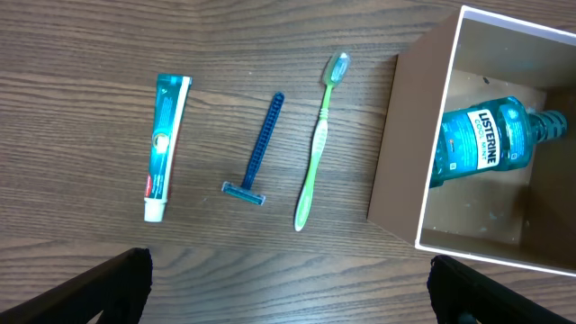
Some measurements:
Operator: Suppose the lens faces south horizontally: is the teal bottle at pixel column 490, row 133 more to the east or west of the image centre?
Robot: West
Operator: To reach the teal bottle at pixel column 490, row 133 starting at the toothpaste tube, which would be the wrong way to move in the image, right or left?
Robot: Left
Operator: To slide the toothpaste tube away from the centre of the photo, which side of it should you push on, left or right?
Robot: Right
